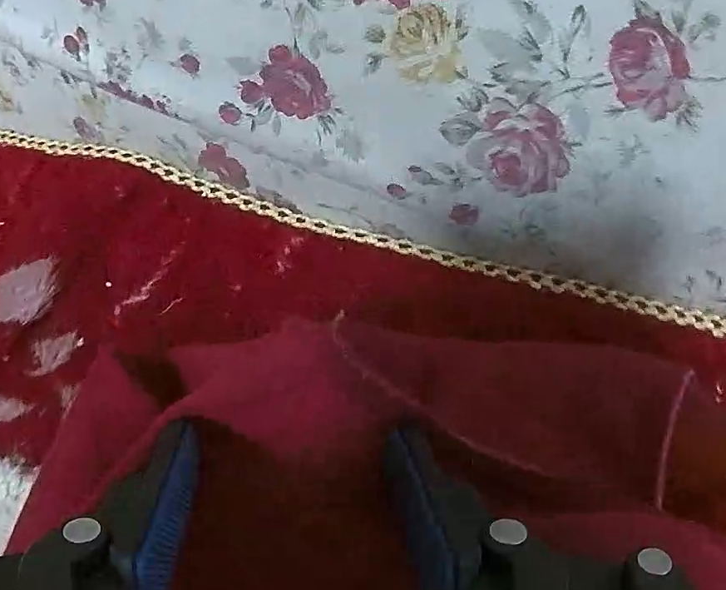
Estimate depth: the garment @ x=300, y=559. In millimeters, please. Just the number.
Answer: 101
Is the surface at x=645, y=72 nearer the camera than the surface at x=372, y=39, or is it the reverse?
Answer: surface at x=645, y=72
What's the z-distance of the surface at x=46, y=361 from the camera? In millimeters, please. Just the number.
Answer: 148
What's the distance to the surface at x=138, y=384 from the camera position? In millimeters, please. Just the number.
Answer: 124
